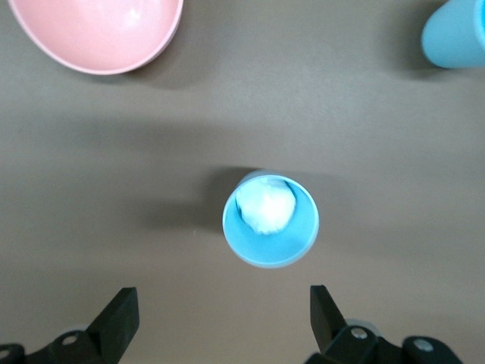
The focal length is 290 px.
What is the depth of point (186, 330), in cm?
34.5
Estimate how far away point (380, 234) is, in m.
0.317
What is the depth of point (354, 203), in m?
0.309
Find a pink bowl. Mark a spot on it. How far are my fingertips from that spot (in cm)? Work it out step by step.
Where the fingertips would meet: at (225, 290), depth ~ 16.4 cm
Pink bowl: at (98, 34), depth ~ 26.2 cm
Ahead = object depth - fingertip depth = 26.2 - 16.4 = 9.8 cm
Right of the fingertips ~ -12.1 cm
Down from the fingertips ~ -19.4 cm
Total distance = sqrt(ahead**2 + right**2 + down**2) = sqrt(9.8**2 + (-12.1)**2 + (-19.4)**2) = 24.9 cm
